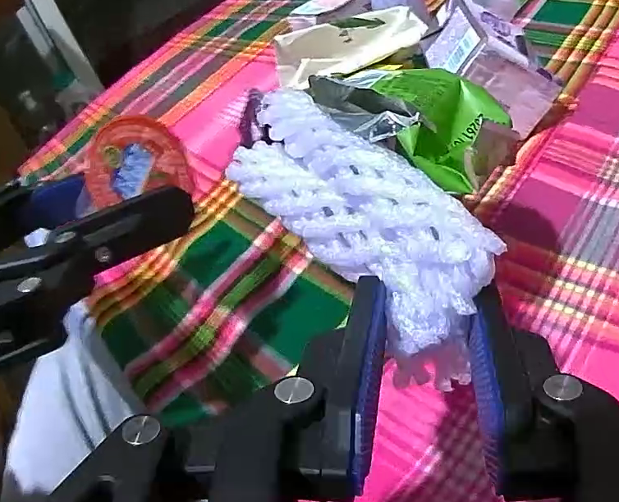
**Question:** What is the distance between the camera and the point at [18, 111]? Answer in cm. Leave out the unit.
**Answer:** 130.5

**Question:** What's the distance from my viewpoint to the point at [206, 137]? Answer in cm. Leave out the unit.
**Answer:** 35.8

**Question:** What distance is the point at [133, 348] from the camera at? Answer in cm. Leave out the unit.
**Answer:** 24.4

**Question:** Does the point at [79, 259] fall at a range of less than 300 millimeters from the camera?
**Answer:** yes

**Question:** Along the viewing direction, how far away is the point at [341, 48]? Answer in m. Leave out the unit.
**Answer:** 0.285

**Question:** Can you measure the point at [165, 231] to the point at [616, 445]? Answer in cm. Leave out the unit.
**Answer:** 15.0

